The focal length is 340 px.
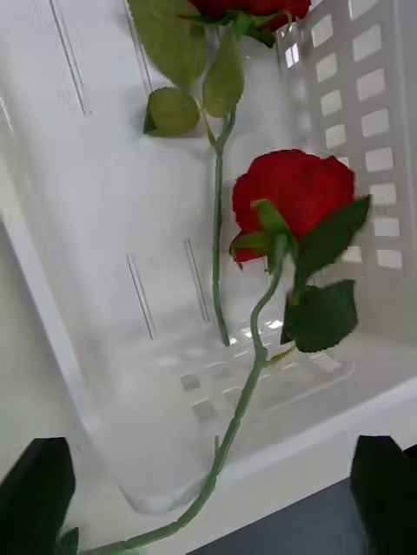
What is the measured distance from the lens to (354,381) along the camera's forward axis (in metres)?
0.238

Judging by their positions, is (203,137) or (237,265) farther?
(237,265)

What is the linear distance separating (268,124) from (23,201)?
192 mm

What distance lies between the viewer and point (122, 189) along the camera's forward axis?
252mm

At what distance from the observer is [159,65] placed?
0.770 ft

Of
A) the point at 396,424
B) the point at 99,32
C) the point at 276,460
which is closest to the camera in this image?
the point at 276,460

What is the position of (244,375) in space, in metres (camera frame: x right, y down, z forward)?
(0.032, 0.077, 0.271)

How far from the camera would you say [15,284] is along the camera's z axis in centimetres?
25.3

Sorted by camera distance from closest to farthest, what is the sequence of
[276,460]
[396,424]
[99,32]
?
[276,460]
[99,32]
[396,424]

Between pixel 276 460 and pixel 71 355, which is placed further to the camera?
pixel 71 355

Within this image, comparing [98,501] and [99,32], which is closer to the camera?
[99,32]

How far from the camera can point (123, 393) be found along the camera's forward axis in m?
0.277

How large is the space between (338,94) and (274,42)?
0.216 ft

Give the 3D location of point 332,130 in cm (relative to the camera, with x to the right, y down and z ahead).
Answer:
(10.2, -11.9, 27.1)

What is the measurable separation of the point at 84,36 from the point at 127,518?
39.9 centimetres

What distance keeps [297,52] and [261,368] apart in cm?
25.5

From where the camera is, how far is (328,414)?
0.216 metres

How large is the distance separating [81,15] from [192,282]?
0.657 ft

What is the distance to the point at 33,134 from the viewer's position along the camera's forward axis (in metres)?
0.229

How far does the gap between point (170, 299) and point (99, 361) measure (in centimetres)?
7.4

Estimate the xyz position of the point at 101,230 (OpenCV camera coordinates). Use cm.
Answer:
(-7.6, -3.6, 25.3)

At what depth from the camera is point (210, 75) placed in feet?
0.739

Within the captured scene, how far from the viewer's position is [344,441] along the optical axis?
1.248 feet
